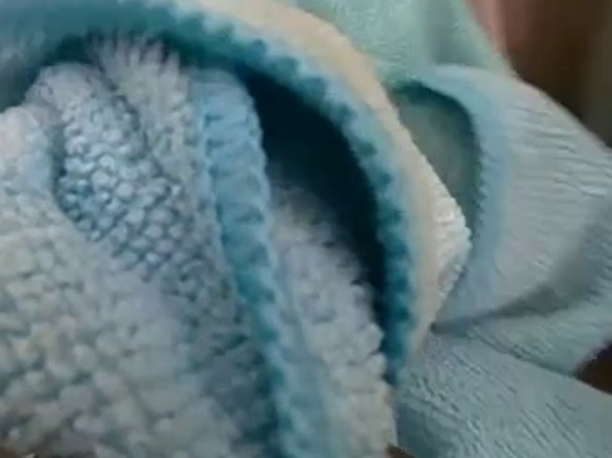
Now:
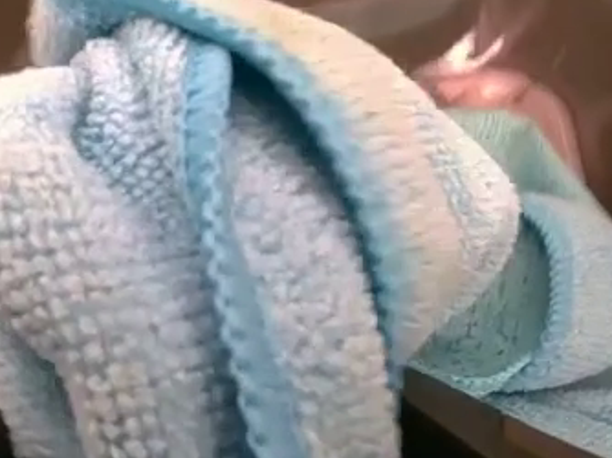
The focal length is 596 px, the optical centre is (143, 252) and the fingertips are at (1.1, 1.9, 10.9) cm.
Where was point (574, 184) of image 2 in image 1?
[496, 53]
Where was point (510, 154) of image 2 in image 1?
[425, 17]
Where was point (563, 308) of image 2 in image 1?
[494, 211]
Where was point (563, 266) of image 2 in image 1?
[494, 158]
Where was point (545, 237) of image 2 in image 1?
[471, 119]
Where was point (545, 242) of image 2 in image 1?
[472, 127]
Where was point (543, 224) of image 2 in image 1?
[468, 103]
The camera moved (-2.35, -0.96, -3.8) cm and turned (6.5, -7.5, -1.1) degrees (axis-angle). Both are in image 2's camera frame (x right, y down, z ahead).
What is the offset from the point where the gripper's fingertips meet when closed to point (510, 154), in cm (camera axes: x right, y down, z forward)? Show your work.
Match in image 1: (425, 17)
Lens distortion: small
Corrected for the turn = (425, 17) rotated by (-6.5, 7.5, 1.1) degrees = (518, 84)
Disparity in y = 84 − 154 = -70 px
Pixels from centre = 84 − 252 = -168 px
Depth = (focal length × move down − pixels from centre × move ahead) / disparity = (596 × (-0.96) − (-168) × (-3.8)) / (-70) = (-572.16 − 638.4) / (-70) = -1210.56 / (-70) = 17.3 cm
Right of the camera ≈ 10.8 cm
Down from the camera ≈ -2.9 cm
From the fingertips = (right, down, depth) − fingertips = (10.8, -2.9, 17.3) − (1.1, 1.9, 10.9) = (9.7, -4.8, 6.4) cm
Between the fingers? no
